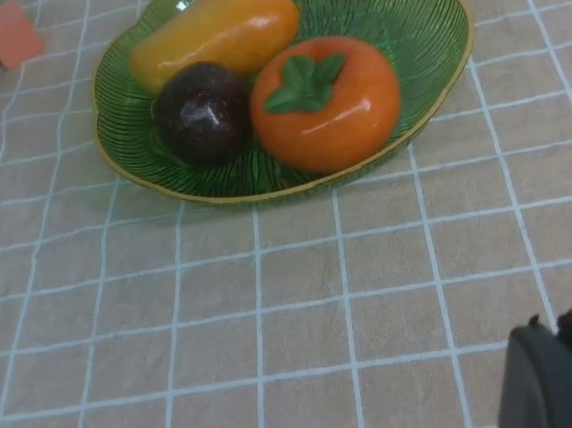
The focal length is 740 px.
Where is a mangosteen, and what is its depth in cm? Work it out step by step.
Pixel: (201, 111)
Edge pixels: (198, 63), (205, 166)
Apparent size = √((205 - 198)² + (166 - 63)²) = 103 px
Physical size ≈ 6.2 cm
Distance = focal length × physical size / apparent size = 740 × 6.2 / 103 = 44.5 cm
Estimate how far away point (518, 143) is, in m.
0.427
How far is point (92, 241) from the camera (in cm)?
46.7
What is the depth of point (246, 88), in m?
0.454
